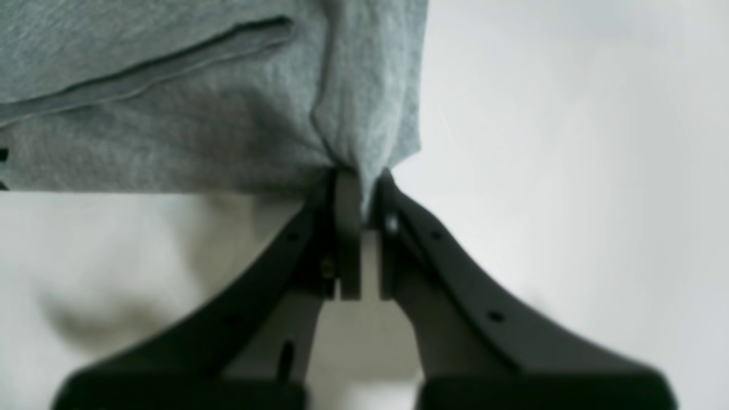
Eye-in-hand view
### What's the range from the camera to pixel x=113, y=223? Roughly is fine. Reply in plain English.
The distance between the lens and pixel x=113, y=223 is 137 millimeters.

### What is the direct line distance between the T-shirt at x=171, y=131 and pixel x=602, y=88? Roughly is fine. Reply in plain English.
Pixel x=602, y=88 lies at a distance from the T-shirt at x=171, y=131 of about 196 millimeters.

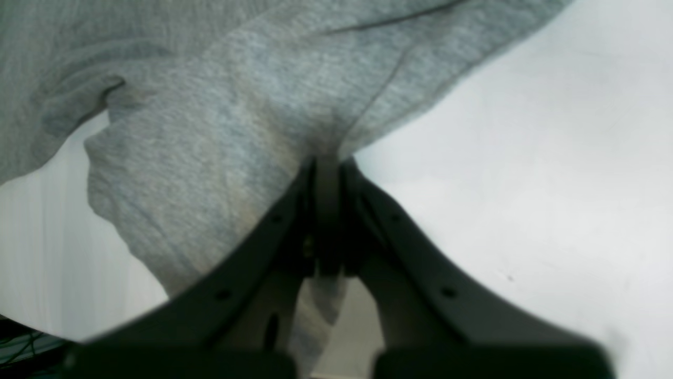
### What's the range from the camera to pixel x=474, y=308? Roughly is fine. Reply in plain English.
The distance between the lens and pixel x=474, y=308 is 55 millimeters.

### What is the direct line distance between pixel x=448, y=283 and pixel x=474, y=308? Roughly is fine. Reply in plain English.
Pixel x=474, y=308 lies at a distance from pixel x=448, y=283 of about 7 millimeters.

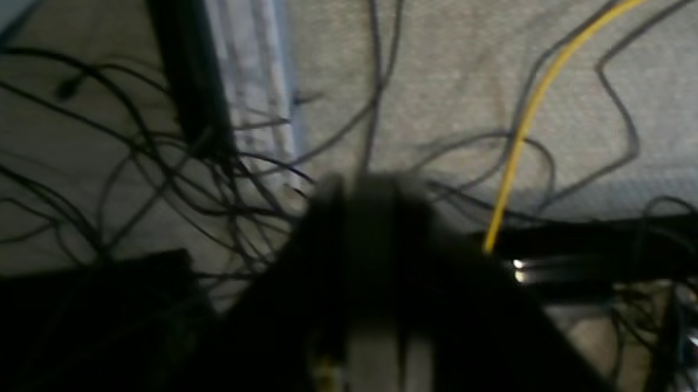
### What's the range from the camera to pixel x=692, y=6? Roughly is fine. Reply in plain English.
The distance between the lens and pixel x=692, y=6 is 585 millimeters.

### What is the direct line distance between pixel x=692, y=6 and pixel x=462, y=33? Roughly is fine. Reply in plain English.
Pixel x=462, y=33 lies at a distance from pixel x=692, y=6 of about 213 millimeters.

